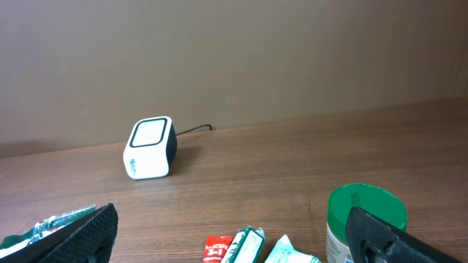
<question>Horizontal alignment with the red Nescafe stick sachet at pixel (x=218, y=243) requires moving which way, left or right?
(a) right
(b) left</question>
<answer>b</answer>
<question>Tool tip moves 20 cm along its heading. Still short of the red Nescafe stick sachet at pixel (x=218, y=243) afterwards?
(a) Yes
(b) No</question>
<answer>b</answer>
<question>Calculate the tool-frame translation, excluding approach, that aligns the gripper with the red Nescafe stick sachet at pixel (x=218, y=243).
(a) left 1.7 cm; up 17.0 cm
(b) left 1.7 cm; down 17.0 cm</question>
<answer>b</answer>
